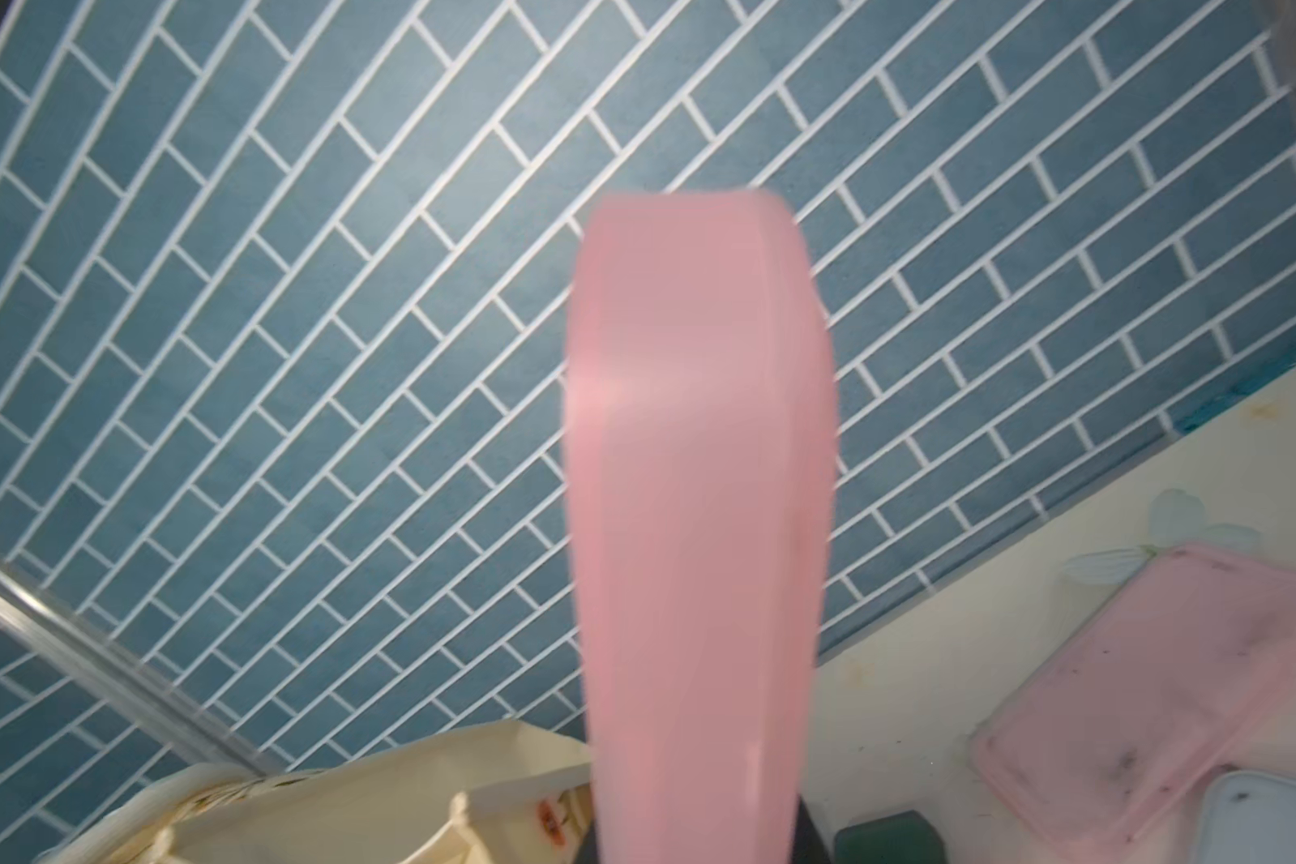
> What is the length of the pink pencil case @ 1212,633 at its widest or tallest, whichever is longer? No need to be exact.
0.20 m
